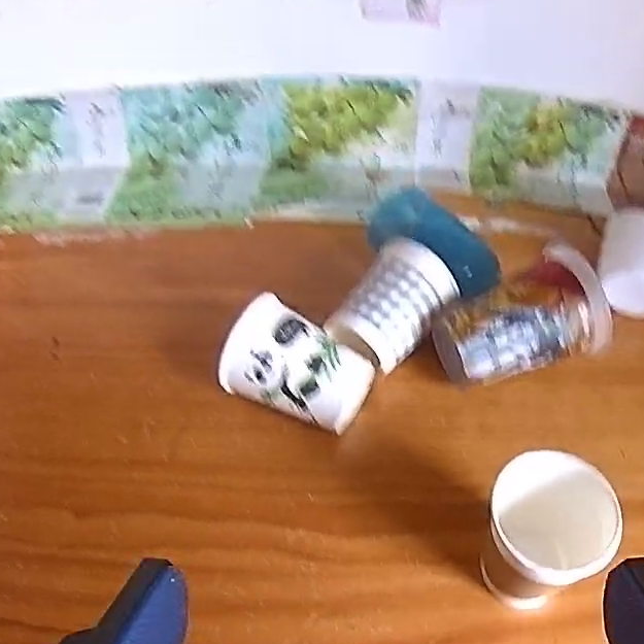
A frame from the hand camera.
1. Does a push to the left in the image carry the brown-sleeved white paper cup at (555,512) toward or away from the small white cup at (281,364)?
toward
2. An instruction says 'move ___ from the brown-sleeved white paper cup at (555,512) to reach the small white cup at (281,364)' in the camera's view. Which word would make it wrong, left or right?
right
